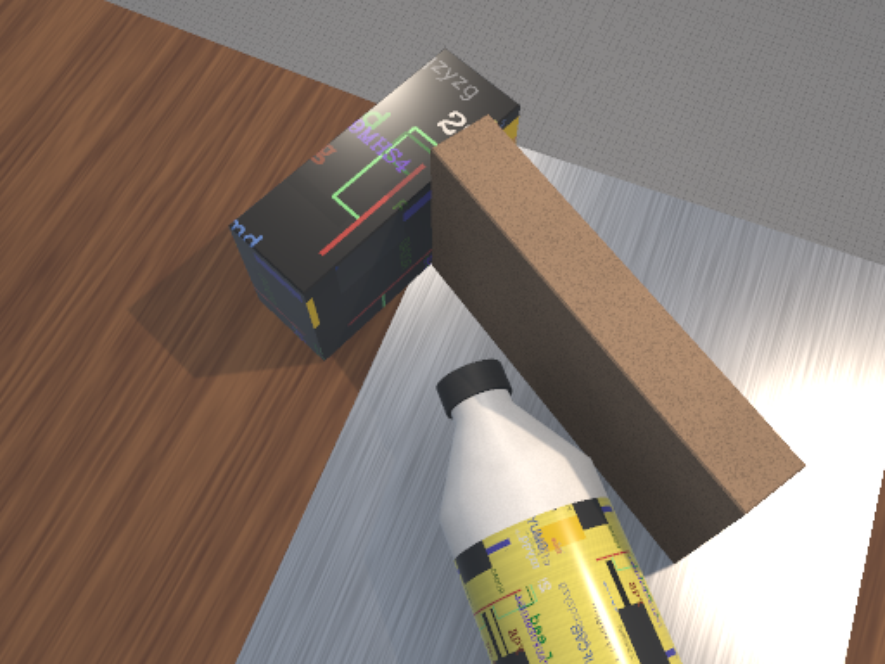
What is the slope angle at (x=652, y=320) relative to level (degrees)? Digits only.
0

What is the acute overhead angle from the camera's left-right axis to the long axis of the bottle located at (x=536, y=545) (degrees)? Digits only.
70

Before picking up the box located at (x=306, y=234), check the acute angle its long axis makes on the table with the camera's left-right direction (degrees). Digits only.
46

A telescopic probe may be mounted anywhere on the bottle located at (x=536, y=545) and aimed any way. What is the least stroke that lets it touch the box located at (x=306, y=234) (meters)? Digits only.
0.06

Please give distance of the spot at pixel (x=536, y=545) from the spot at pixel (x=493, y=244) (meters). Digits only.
0.12

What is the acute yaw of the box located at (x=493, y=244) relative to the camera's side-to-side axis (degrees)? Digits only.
54

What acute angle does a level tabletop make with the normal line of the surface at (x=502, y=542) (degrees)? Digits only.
60

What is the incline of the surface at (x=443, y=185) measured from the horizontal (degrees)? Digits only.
90

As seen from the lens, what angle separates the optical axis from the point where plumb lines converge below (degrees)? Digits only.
24

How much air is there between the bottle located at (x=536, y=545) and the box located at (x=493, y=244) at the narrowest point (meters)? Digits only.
0.01

